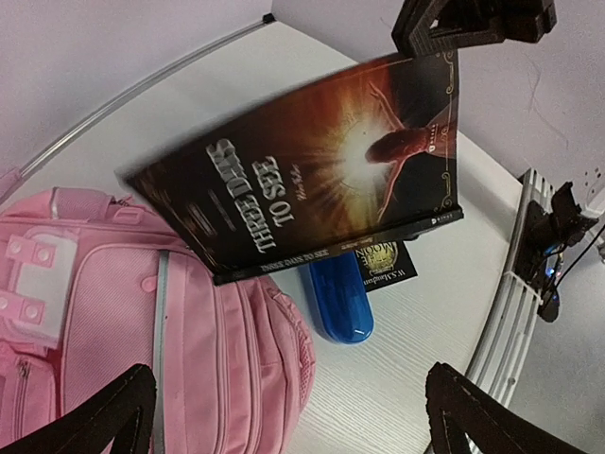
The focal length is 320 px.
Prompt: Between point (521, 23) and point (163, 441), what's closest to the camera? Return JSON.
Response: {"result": "point (521, 23)"}

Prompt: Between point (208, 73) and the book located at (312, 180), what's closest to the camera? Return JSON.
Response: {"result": "book located at (312, 180)"}

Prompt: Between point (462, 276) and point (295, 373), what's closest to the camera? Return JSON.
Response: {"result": "point (295, 373)"}

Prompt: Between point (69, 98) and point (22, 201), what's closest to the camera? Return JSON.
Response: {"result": "point (22, 201)"}

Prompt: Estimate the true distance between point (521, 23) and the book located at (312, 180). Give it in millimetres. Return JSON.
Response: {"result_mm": 172}

